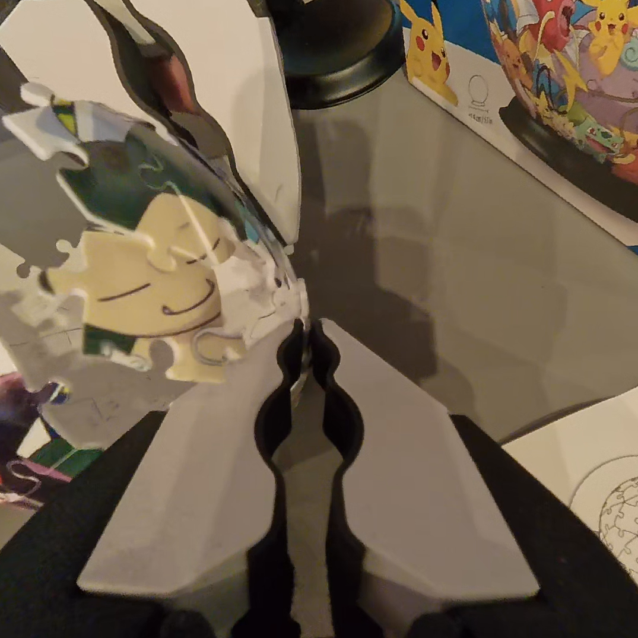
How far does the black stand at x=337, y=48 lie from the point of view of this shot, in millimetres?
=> 277 millimetres
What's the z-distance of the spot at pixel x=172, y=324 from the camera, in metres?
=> 0.10 metres
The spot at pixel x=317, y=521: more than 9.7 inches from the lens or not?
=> No
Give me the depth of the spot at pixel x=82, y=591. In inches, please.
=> 2 inches
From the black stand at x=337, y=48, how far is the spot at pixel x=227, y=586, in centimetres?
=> 28 centimetres
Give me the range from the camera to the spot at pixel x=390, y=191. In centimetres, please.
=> 23 centimetres
